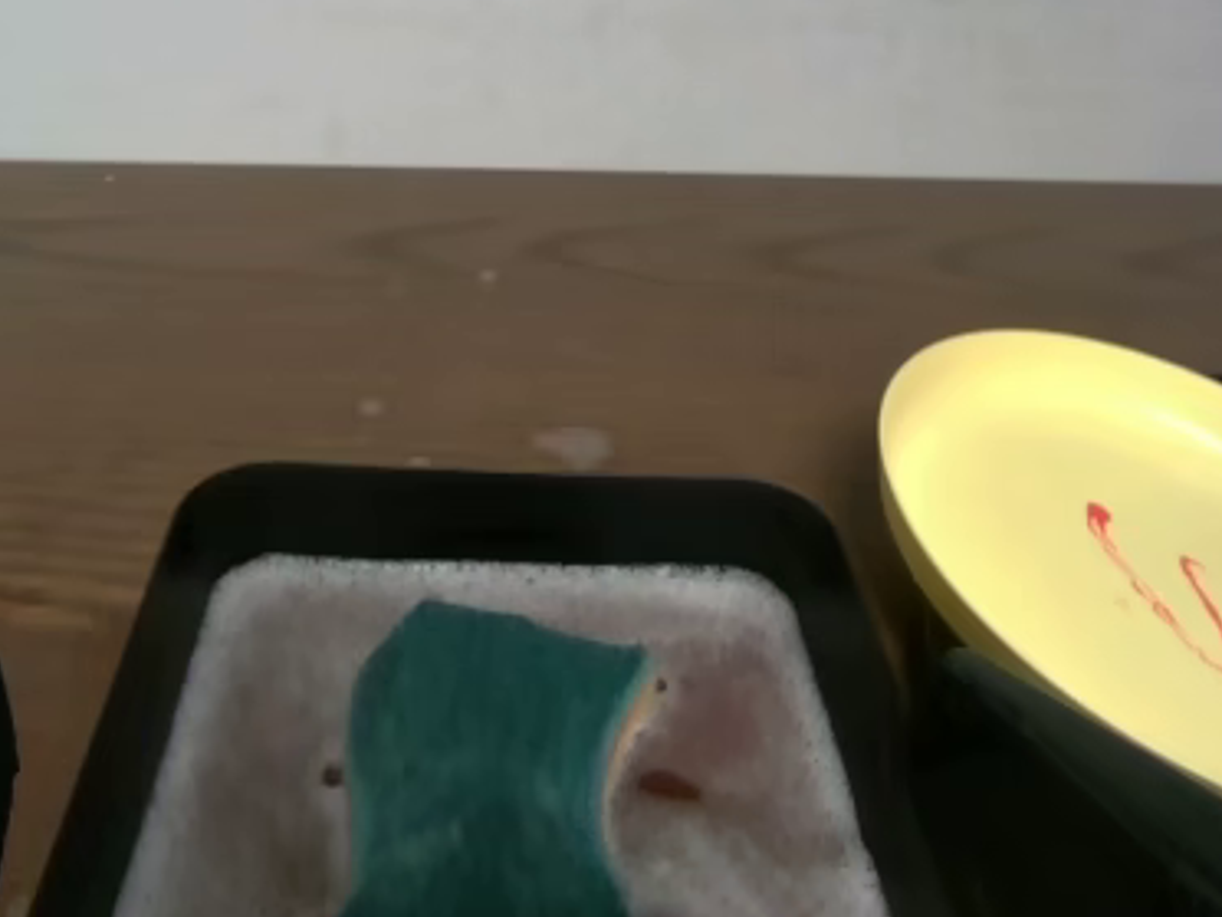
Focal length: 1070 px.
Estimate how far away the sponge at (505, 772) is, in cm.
25.1
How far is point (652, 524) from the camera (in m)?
0.327
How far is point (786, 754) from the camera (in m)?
0.277
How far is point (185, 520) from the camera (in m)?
0.314
